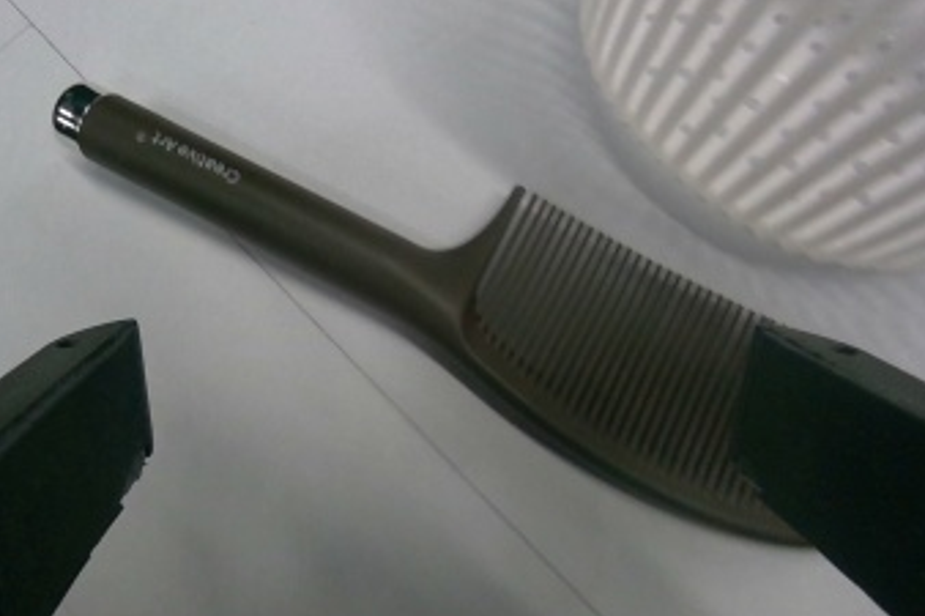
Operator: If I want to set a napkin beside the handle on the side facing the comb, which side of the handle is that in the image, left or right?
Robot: right
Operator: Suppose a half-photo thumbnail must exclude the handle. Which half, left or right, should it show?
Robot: right
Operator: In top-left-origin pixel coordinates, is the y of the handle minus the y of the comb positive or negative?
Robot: negative
